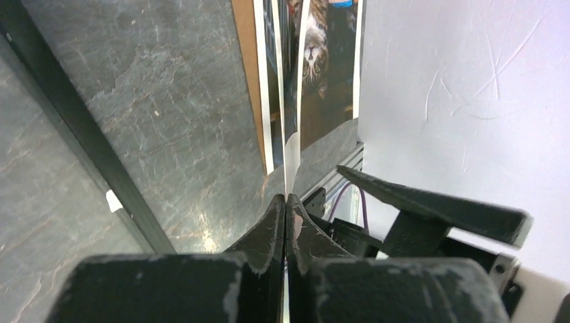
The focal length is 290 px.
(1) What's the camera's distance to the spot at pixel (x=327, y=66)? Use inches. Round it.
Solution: roughly 19 inches
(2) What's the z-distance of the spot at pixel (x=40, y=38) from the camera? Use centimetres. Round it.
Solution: roughly 18 centimetres
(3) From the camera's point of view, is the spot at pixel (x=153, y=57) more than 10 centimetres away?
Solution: yes
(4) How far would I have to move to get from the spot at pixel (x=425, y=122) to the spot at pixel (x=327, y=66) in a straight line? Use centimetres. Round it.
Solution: roughly 27 centimetres
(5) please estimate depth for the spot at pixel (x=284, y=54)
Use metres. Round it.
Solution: roughly 0.38 metres
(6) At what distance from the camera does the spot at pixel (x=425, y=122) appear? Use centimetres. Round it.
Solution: roughly 62 centimetres
